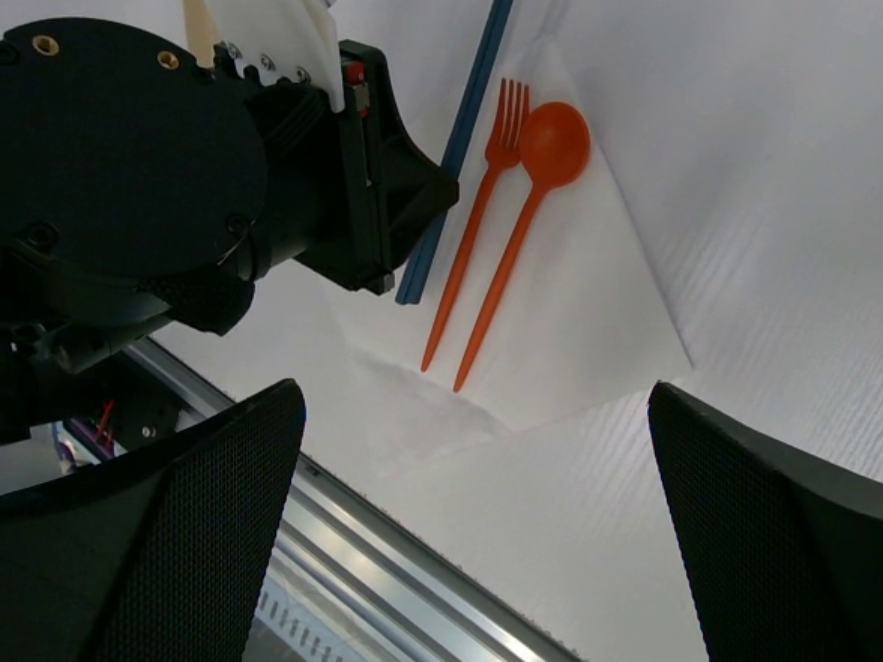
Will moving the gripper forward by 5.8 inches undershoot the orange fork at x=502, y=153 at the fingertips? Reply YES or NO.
YES
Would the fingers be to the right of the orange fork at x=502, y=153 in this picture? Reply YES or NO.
NO
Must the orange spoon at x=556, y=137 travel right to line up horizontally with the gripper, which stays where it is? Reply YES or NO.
NO
